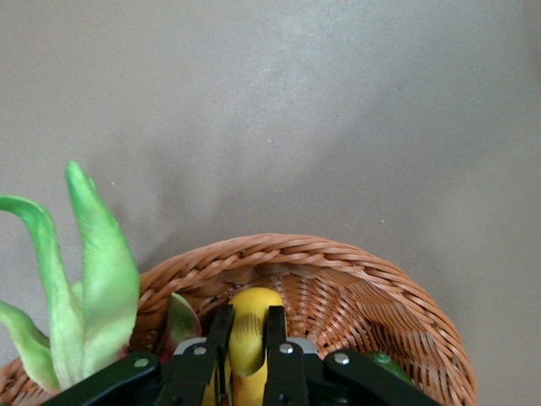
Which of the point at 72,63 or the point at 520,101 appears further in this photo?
the point at 520,101

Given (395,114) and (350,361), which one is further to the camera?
(395,114)

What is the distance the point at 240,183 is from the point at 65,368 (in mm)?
142

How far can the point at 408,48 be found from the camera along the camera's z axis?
0.238 meters

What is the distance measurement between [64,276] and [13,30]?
0.567 feet

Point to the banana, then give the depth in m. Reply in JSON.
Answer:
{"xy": [250, 329], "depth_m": 0.142}

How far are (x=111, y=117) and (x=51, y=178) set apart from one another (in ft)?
0.185

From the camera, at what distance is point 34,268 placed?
0.218 m

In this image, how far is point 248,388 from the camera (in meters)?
0.144

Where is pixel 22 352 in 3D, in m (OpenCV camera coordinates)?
(-0.103, 0.061, 0.133)

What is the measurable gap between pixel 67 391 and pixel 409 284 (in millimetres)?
160

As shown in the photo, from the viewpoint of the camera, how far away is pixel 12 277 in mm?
217

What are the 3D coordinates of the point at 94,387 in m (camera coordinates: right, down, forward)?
(-0.053, 0.055, 0.097)

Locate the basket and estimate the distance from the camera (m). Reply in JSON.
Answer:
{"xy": [372, 297], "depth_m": 0.202}

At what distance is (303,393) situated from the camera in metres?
0.087

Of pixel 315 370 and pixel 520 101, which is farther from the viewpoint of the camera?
pixel 520 101

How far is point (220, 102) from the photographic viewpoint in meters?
0.225

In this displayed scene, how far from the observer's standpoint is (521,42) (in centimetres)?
24.8

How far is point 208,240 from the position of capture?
231mm
